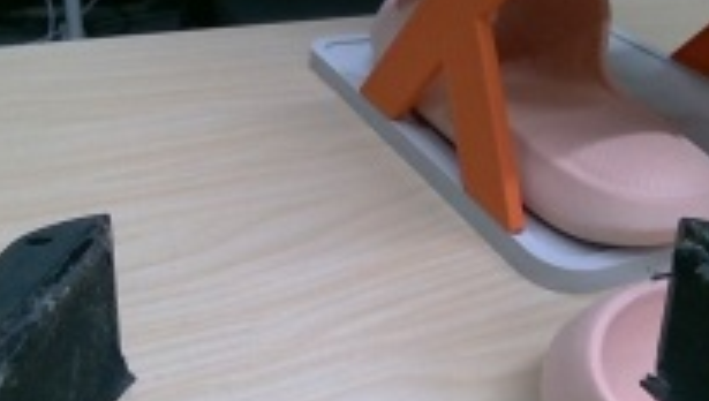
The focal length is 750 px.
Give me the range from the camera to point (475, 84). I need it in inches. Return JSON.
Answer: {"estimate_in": 12.7}
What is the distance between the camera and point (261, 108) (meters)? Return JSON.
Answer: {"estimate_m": 0.422}
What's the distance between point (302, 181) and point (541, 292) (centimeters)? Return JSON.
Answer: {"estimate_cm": 12.3}
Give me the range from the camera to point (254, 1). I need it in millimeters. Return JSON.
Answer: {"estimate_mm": 1194}
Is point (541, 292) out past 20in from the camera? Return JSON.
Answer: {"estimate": false}
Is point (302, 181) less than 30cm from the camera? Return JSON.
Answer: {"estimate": false}
